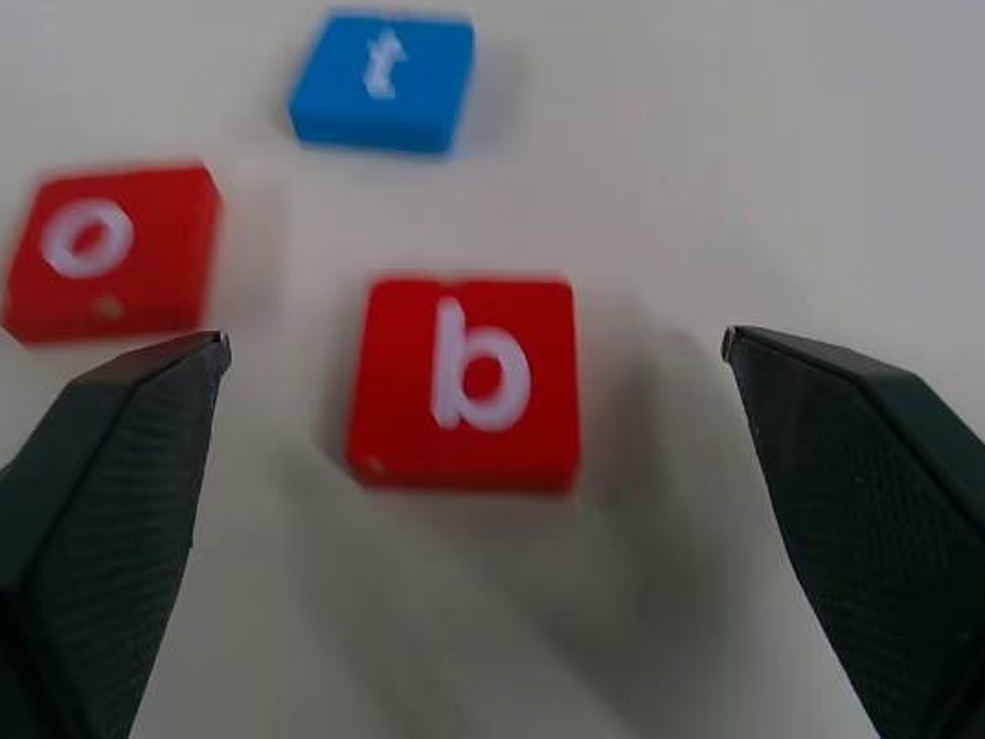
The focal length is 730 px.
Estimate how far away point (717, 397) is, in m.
0.11
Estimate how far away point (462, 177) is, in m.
0.14
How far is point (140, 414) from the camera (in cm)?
7.3
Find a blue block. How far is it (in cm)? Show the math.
Location: (383, 85)
Endpoints: (303, 73), (466, 88)
Size in the image = sqrt((466 - 303)**2 + (88 - 73)**2) = 164 px
Actual size ~ 3.3 cm
Depth = focal length * actual size / size in the image = 730 * 3.3 / 164 = 14.7 cm
